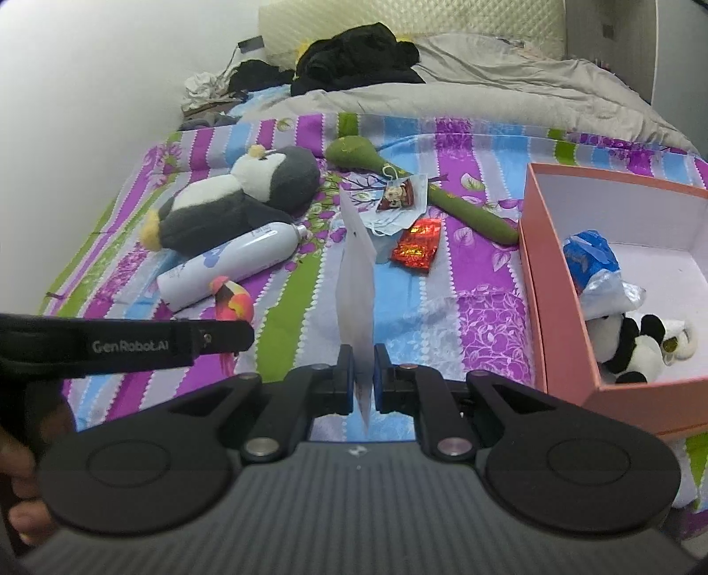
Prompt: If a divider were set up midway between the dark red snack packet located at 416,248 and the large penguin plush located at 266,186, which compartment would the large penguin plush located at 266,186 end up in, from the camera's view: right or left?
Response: Left.

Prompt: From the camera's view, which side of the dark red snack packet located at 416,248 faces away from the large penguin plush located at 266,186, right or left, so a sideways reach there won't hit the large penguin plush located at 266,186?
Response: Right.

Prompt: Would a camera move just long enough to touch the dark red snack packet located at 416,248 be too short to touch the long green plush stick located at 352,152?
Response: Yes.

